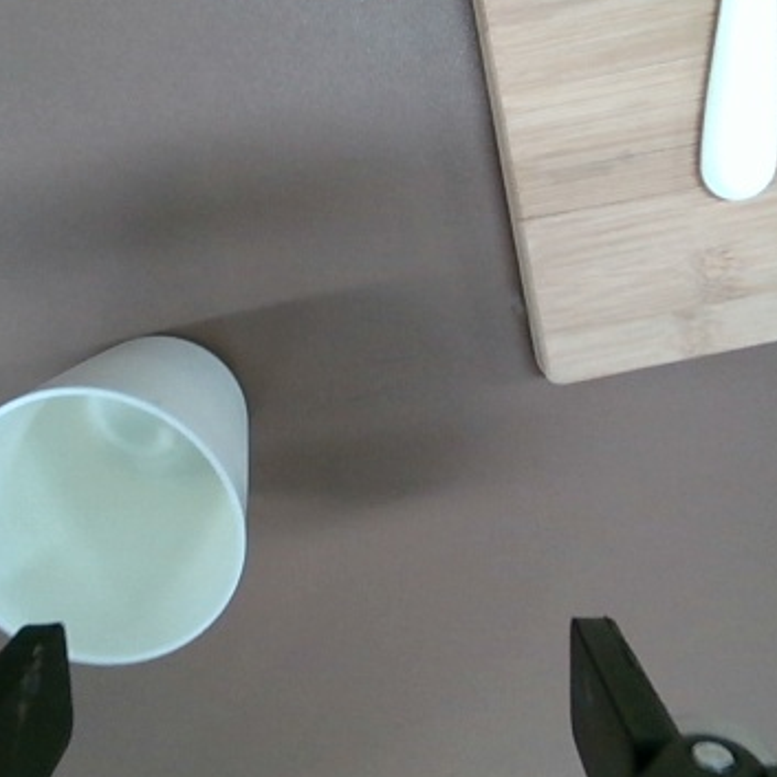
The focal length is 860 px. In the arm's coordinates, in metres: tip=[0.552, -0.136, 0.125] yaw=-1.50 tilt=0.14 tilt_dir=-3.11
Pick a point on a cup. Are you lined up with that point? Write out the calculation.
Cup: pixel (95, 529)
Where the gripper would land: (339, 403)
Error right in the image ~ -0.074 m
Error up in the image ~ -0.026 m
Image right, in the arm's axes = (cos(yaw), sin(yaw)) = (cos(-1.50), sin(-1.50)) = (0.071, -0.997)
Image up, in the arm's axes = (-sin(yaw), cos(yaw)) = (0.997, 0.071)
Move = error right * image right + error up * image up = -0.074 * (0.071, -0.997) + (-0.026) * (0.997, 0.071) = (-0.031, 0.072) m
Target = tip + move = (0.552, -0.136) + (-0.031, 0.072) = (0.521, -0.064) m
Length of the move = sqrt((-0.031)**2 + 0.072**2) = 0.078 m
Lined up (within 0.02 m)? 0.078 >= 0.02, so no
